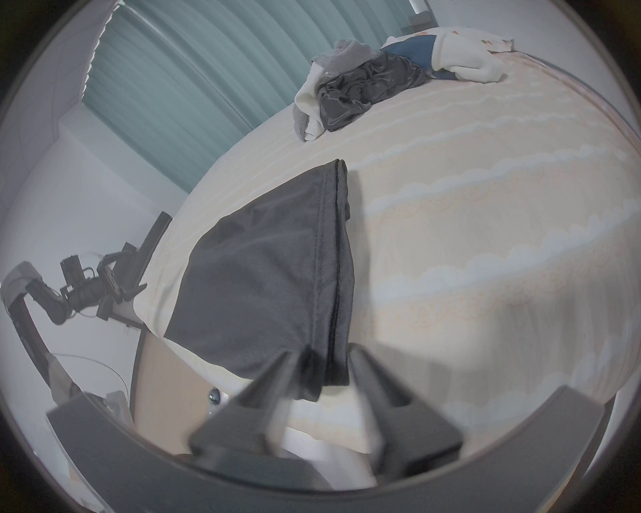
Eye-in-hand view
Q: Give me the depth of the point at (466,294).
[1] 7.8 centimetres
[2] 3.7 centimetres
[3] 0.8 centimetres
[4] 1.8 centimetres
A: [1]
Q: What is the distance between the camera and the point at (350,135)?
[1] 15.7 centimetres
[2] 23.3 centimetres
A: [2]
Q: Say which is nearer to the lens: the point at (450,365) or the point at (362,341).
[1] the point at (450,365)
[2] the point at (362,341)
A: [1]
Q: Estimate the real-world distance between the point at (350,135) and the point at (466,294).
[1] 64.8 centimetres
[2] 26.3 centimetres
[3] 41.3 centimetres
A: [2]
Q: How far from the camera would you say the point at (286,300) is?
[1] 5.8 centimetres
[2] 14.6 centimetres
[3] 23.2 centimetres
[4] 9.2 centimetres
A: [2]
